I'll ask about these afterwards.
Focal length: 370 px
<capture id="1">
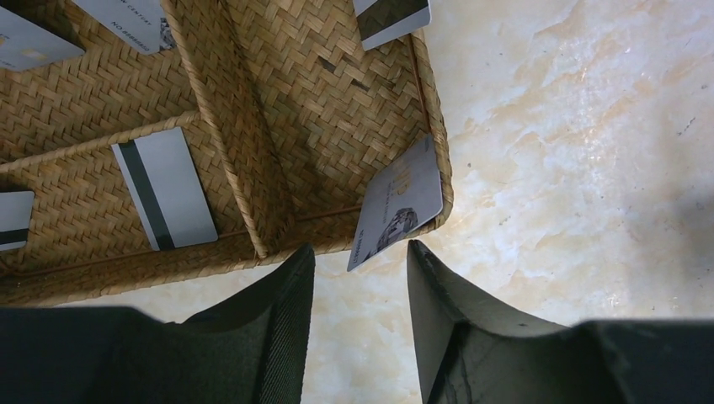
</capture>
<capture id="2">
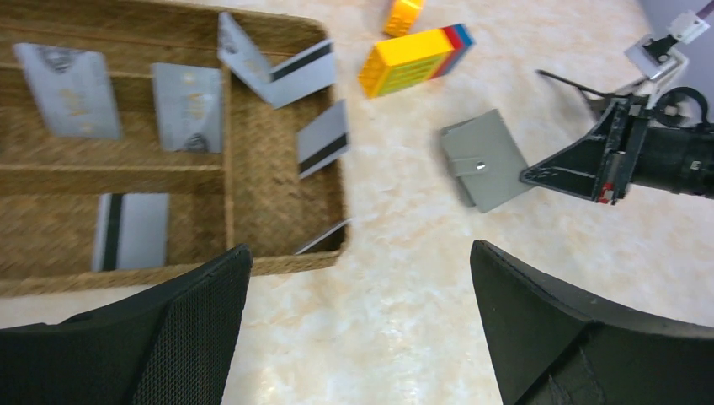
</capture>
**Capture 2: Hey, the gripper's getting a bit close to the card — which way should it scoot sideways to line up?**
left

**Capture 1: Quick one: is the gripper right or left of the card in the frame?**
right

